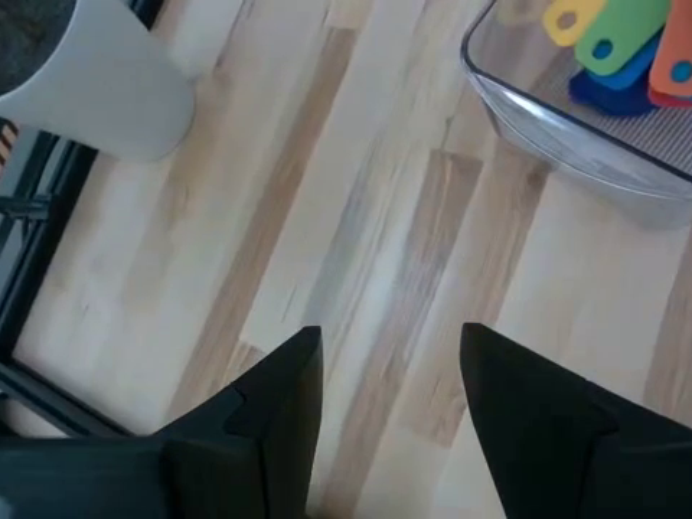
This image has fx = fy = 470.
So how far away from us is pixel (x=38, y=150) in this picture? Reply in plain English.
Pixel (x=38, y=150) appears at a camera distance of 46.0 cm.

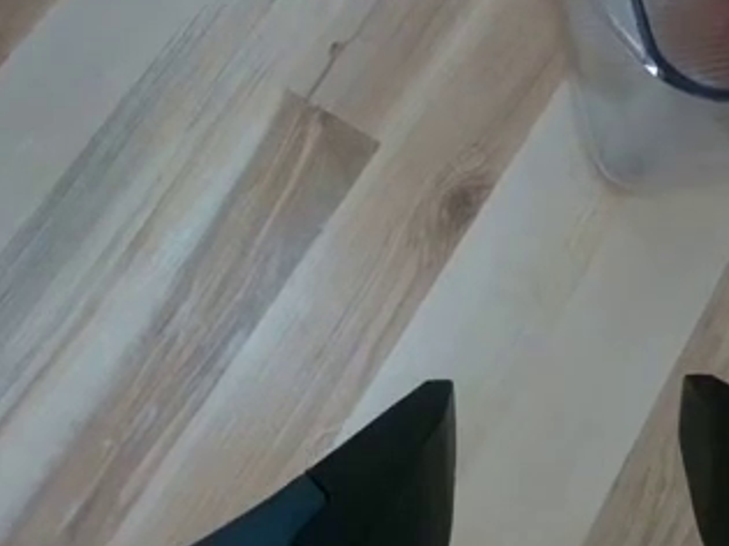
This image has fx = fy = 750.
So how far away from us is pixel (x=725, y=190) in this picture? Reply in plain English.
Pixel (x=725, y=190) appears at a camera distance of 26.1 cm.

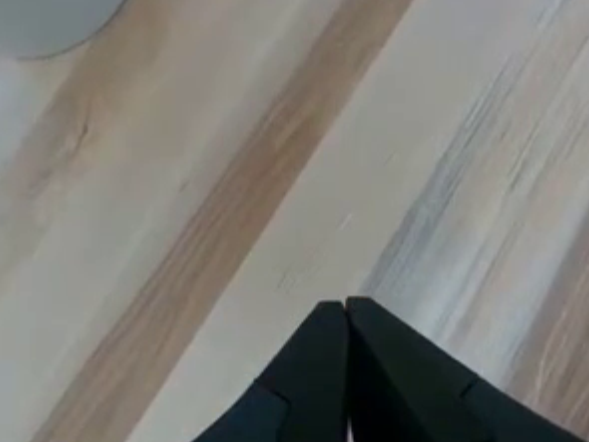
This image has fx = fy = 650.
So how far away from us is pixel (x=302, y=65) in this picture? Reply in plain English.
Pixel (x=302, y=65) appears at a camera distance of 26.3 cm.

